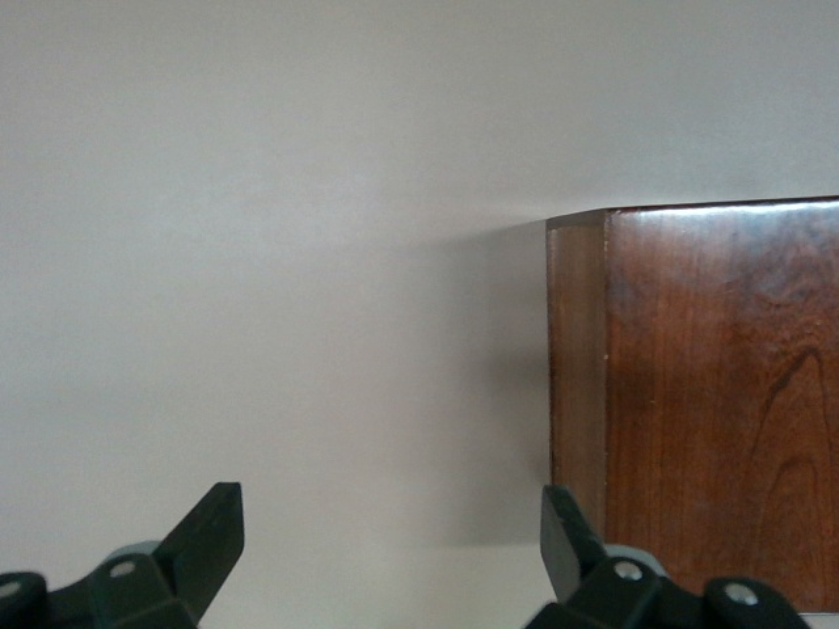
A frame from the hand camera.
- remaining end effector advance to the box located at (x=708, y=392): 23 centimeters
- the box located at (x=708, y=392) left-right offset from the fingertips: right: 23 centimeters
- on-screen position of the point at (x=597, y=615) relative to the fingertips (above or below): below
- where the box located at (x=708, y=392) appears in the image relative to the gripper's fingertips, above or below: above
